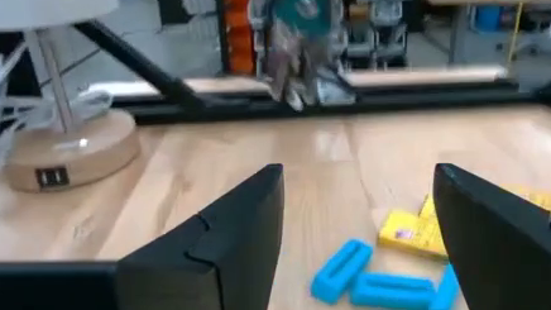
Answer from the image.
Along the approach vector, what's the offset from the TCP to the blue eraser seen at column 333, row 280?
(1) 134 millimetres
(2) 282 millimetres
-> 1
Move the jaws to point at the blue eraser seen at column 333, row 280: how far each way?
(1) left by 1 millimetre, up by 160 millimetres
(2) left by 1 millimetre, down by 160 millimetres
-> 2
